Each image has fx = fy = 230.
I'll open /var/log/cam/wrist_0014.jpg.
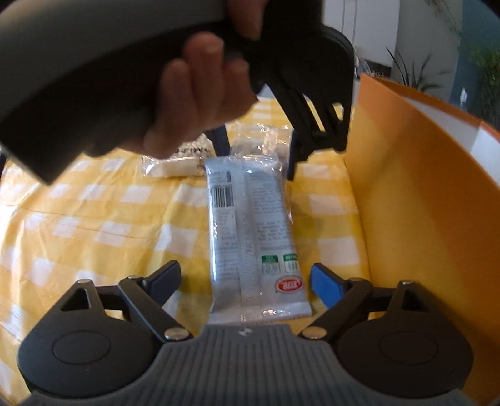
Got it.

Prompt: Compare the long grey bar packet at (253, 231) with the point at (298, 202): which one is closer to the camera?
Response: long grey bar packet at (253, 231)

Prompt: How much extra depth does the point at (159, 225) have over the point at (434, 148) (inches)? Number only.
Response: 4.3

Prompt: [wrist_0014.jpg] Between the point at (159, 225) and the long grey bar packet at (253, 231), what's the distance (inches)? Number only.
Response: 3.4

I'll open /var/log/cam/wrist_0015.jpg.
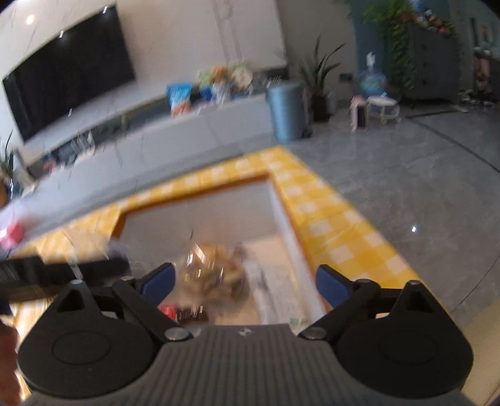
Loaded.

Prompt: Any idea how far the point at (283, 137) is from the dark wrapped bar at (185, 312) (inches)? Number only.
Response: 61.8

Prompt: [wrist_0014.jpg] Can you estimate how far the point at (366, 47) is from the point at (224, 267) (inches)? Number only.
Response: 82.0

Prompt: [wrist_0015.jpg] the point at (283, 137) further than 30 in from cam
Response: Yes

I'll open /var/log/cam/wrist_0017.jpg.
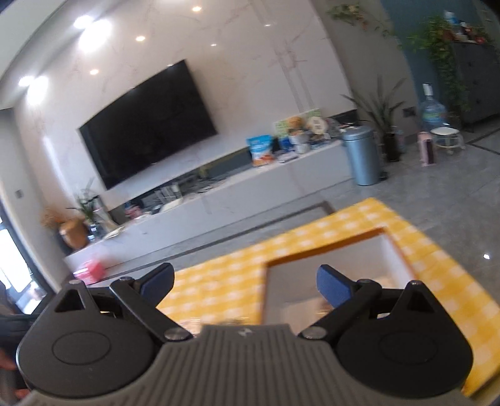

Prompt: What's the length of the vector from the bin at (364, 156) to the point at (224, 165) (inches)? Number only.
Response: 46.0

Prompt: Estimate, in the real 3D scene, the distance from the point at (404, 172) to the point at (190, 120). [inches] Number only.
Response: 69.2

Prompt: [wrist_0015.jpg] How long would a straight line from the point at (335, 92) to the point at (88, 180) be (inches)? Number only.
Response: 92.9

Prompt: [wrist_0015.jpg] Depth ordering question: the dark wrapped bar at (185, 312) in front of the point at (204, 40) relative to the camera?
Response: Yes

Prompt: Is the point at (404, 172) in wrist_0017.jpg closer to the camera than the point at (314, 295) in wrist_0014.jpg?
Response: No

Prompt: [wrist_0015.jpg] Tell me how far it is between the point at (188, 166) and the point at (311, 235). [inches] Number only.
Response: 56.2

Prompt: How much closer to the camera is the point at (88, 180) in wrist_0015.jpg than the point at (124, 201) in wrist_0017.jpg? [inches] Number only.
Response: 24.1

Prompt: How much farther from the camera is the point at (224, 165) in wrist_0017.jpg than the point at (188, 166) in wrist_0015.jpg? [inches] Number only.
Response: 16.5

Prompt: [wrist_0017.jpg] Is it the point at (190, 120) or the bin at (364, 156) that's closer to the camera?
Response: bin at (364, 156)

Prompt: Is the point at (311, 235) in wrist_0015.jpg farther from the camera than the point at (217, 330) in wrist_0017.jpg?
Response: Yes

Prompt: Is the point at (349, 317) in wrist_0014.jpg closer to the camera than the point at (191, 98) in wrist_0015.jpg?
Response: Yes

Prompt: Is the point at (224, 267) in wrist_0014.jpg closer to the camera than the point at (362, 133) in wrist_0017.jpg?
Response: Yes

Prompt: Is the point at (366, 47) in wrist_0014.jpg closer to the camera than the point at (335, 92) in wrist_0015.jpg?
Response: Yes

